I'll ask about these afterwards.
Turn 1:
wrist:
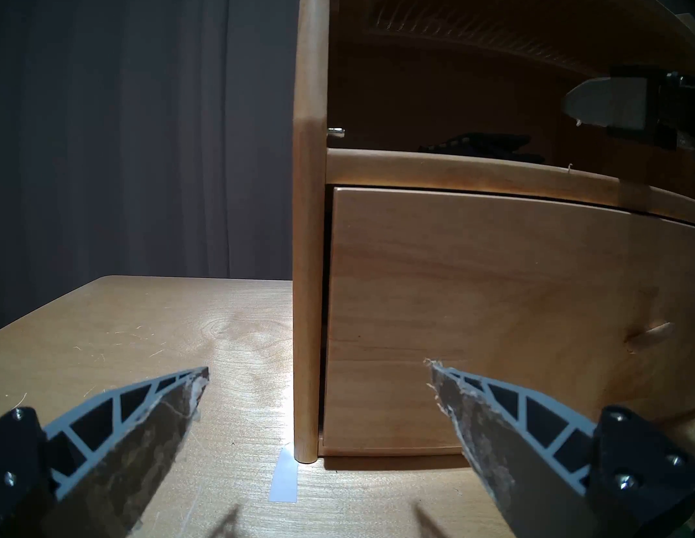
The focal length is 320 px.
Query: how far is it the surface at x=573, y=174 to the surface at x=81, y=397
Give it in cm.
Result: 35.2 cm.
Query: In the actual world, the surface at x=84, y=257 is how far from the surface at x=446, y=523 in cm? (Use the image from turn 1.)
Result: 124.5 cm.
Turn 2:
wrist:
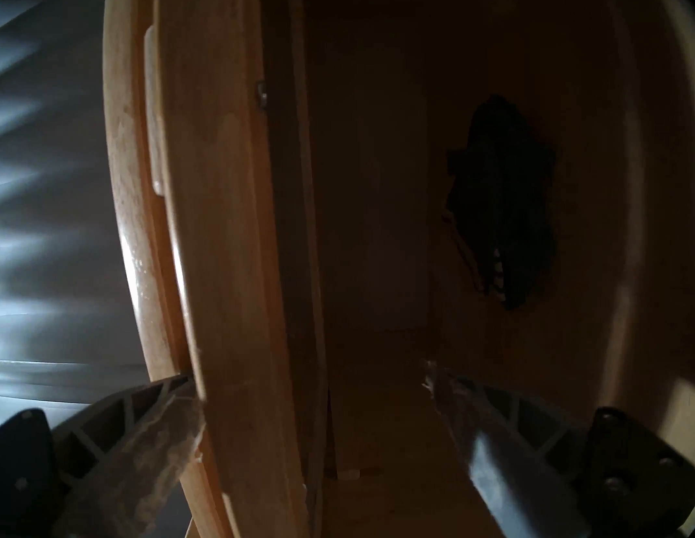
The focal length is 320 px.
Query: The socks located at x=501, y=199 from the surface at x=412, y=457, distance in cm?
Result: 17.3 cm.
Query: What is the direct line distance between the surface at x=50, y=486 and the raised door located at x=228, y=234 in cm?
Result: 5.9 cm.
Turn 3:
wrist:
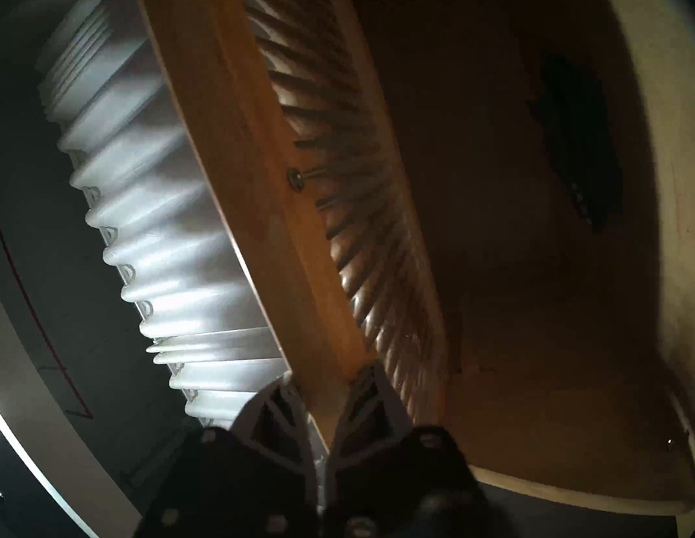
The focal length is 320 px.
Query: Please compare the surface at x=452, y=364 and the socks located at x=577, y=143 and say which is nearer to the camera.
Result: The socks located at x=577, y=143.
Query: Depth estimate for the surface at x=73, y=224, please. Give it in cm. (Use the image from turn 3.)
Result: 240.2 cm.
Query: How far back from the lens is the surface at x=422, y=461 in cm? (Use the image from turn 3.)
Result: 6.9 cm.
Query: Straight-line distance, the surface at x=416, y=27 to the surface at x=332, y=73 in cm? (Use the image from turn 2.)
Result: 11.3 cm.
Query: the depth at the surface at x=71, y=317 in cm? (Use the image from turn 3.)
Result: 247.7 cm.
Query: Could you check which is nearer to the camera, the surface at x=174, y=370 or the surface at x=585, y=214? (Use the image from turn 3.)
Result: The surface at x=585, y=214.
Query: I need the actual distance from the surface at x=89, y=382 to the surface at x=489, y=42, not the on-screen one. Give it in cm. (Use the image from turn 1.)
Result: 51.5 cm.
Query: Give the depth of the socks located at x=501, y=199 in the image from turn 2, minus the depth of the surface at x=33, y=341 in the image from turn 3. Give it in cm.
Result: -213.3 cm.
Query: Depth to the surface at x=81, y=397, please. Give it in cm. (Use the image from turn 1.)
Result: 20.4 cm.
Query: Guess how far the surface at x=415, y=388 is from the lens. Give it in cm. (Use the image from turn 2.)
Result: 27.8 cm.
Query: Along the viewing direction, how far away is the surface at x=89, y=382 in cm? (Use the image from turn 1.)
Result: 22.3 cm.
